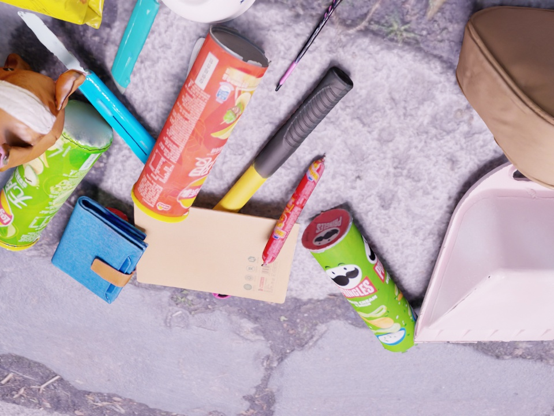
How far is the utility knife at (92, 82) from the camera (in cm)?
57.0
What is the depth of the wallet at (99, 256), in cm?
69.0
